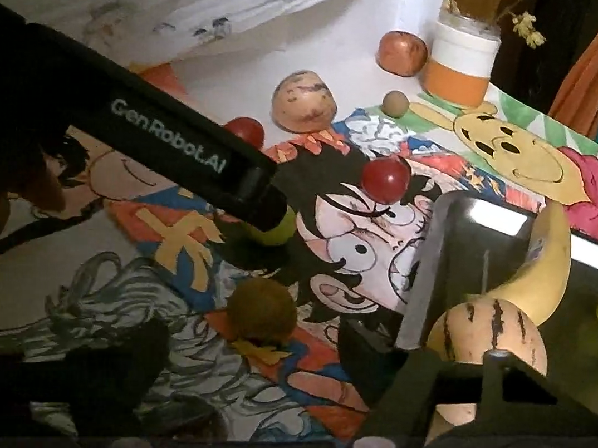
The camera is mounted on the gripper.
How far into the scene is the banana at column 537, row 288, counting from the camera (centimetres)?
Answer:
Around 18.0 centimetres.
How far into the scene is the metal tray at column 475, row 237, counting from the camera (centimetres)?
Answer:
Around 25.4 centimetres.
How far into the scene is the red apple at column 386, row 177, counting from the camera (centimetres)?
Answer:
Around 25.9 centimetres.
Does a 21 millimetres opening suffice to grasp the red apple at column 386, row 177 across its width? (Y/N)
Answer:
N.
